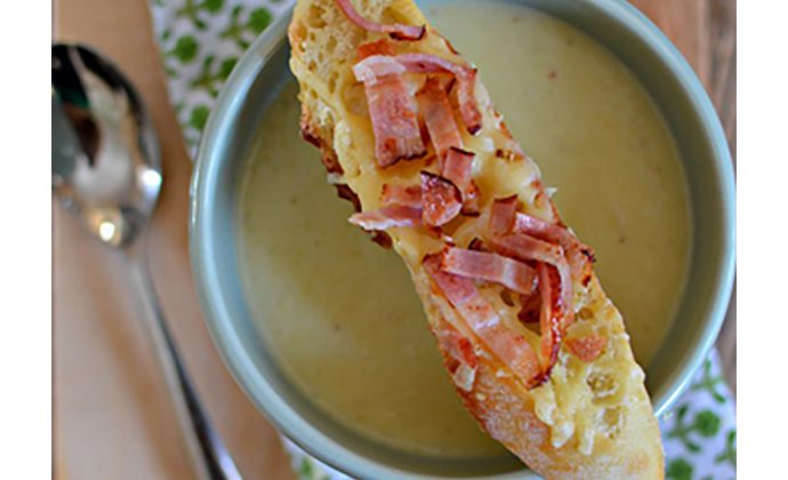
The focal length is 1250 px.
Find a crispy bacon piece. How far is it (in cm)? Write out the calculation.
Position in the image: (484, 321)
Endpoints: (425, 257), (536, 376)
Size in pixels = sqrt((536 - 425)^2 + (376 - 257)^2) = 163 px
Real size ≈ 4.0 cm
Depth = focal length * real size / size in pixels = 1250 * 4.0 / 163 = 30.7 cm
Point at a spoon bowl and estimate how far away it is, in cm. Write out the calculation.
Position in the image: (102, 145)
Endpoints: (77, 45), (125, 246)
Size in pixels = sqrt((125 - 77)^2 + (246 - 45)^2) = 207 px
Real size ≈ 6.5 cm
Depth = focal length * real size / size in pixels = 1250 * 6.5 / 207 = 39.3 cm
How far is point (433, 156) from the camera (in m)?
0.314
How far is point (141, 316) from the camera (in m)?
0.388
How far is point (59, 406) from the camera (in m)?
0.384
